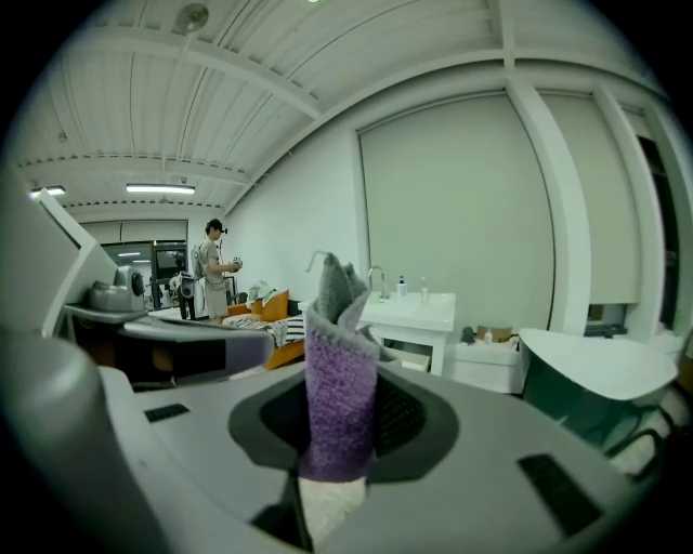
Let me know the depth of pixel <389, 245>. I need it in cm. 142.1 centimeters.
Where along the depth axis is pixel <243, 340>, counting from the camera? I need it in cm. 9.2 centimeters.
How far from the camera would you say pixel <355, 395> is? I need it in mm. 64 millimeters.
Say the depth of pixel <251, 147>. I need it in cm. 178.8 centimeters.
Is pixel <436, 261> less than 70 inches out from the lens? Yes.
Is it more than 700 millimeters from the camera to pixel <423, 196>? Yes.
